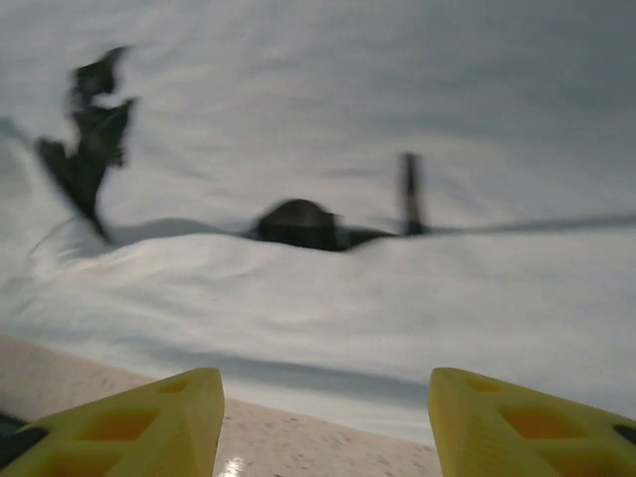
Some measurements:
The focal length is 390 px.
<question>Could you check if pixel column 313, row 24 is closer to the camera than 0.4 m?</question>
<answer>yes</answer>
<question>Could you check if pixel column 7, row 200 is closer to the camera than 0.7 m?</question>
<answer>yes</answer>
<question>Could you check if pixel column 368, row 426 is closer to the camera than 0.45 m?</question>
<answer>yes</answer>
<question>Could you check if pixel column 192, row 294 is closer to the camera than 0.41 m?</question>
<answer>yes</answer>
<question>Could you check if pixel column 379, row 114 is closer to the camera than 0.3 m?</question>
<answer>yes</answer>
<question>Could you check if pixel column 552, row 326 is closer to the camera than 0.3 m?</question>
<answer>yes</answer>
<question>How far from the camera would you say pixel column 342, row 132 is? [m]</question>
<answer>approximately 0.195 m</answer>
